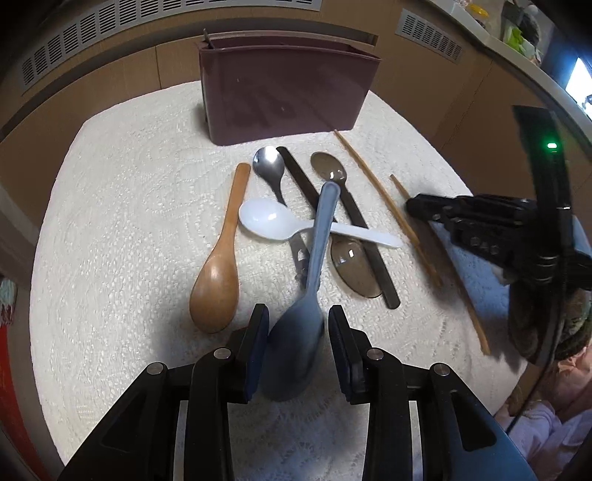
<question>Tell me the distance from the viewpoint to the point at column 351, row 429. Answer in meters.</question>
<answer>0.105 meters</answer>
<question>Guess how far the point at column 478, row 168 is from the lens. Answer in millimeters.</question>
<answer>543 millimeters</answer>
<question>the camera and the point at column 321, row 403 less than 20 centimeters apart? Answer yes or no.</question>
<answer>Yes</answer>
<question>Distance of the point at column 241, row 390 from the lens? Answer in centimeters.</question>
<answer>6.1 centimeters</answer>
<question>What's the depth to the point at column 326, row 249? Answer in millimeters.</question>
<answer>164 millimeters</answer>
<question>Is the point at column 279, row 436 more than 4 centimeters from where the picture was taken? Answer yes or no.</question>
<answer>Yes</answer>
